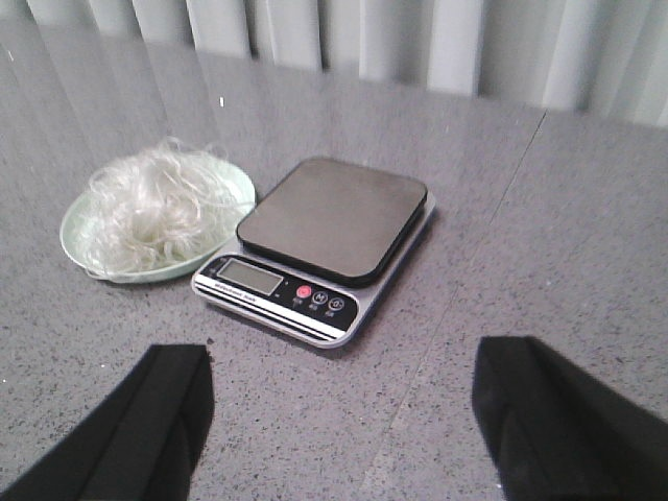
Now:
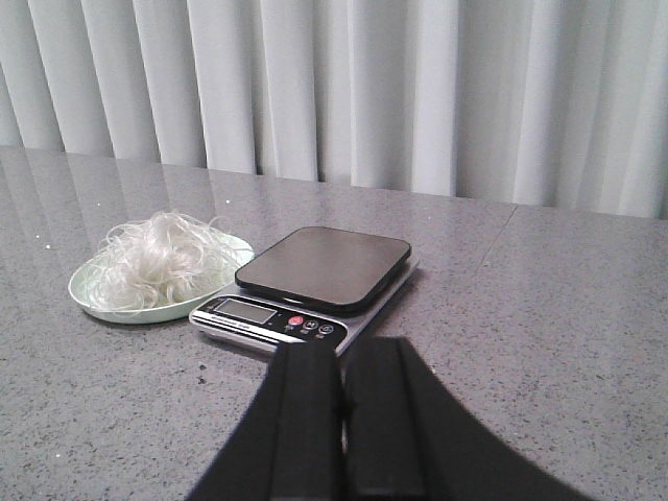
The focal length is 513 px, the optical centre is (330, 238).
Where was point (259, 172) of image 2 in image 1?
[254, 55]
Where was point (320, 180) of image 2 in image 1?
[324, 66]
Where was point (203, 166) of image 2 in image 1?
[189, 43]
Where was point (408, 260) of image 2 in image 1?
[425, 206]
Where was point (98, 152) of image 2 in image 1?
[71, 23]
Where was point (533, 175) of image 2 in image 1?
[568, 77]
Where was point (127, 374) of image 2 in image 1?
[134, 349]
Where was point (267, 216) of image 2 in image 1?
[267, 126]
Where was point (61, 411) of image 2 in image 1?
[72, 396]
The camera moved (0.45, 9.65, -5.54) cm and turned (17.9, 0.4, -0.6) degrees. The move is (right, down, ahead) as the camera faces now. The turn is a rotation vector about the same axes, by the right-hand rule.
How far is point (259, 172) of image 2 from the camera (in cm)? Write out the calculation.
Same point in image 1: (254, 55)
Lens distortion: small
Without the rotation = (254, 55) rotated by (-17.9, -0.4, 0.6) degrees = (256, 222)
Parallax in y = 222 - 172 = 50 px
Pixels from centre = 222 - 238 = -16 px
Depth = (focal length × move down - pixels from centre × move ahead) / parallax = (513 × 9.65 - (-16) × (-5.54)) / 50 = (4950.45 - 88.64) / 50 = 4861.81 / 50 = 97.2 cm
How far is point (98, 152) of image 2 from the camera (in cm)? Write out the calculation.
Same point in image 1: (71, 23)
Lens distortion: small
Without the rotation = (71, 23) rotated by (-17.9, -0.4, 0.6) degrees = (88, 192)
Parallax in y = 192 - 152 = 40 px
Pixels from centre = 192 - 238 = -46 px
Depth = (focal length × move down - pixels from centre × move ahead) / parallax = (513 × 9.65 - (-46) × (-5.54)) / 40 = (4950.45 - 254.84) / 40 = 4695.61 / 40 = 117.4 cm
